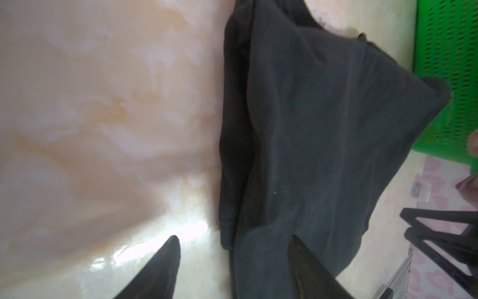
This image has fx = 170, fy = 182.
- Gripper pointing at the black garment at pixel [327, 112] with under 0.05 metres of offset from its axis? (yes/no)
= No.
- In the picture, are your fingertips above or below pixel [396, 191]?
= Below.
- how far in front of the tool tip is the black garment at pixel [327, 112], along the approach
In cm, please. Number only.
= 8.0
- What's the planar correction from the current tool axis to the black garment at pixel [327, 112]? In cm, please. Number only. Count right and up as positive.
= 8.3, 4.9
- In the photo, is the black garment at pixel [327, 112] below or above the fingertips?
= Above.
